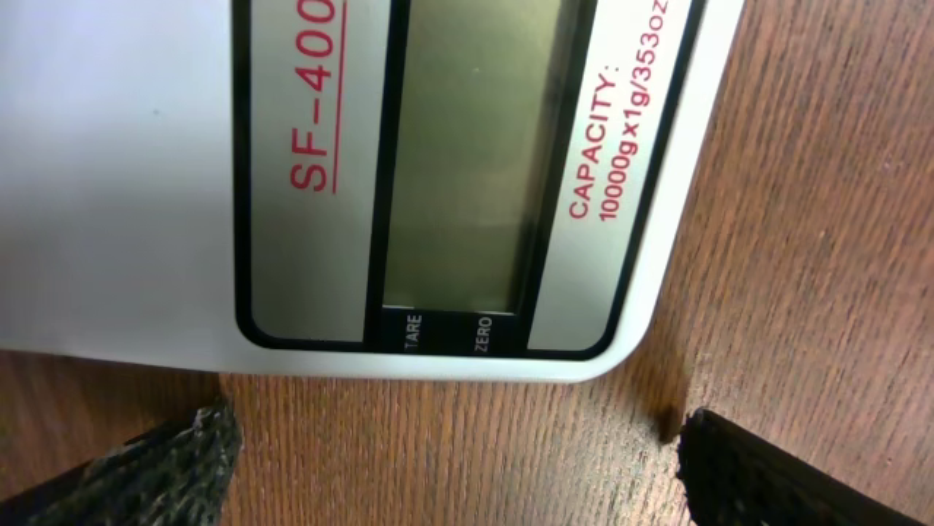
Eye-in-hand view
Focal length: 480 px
> How far is the scale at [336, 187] from my fingertips? Measure in millimeters. Digits only.
58
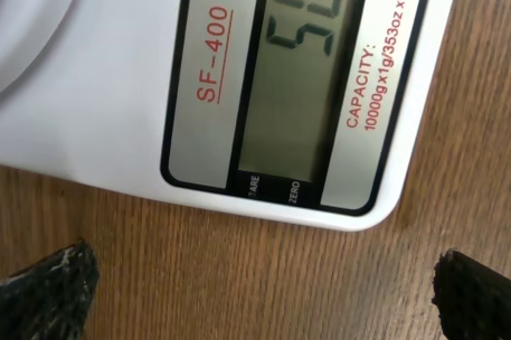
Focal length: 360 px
> How far is the scale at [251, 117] from my fingertips? Measure in millimeters. Digits only.
40
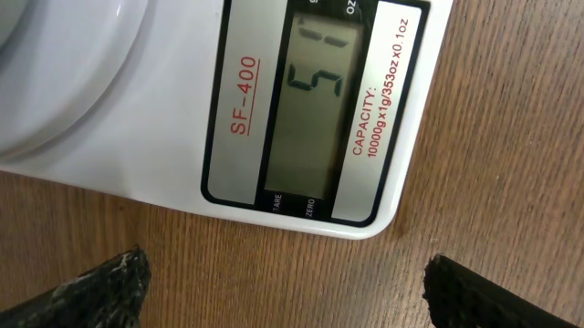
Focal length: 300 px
> How far is the display at [325, 37] from my fingertips? Measure in millimeters. Digits only.
71
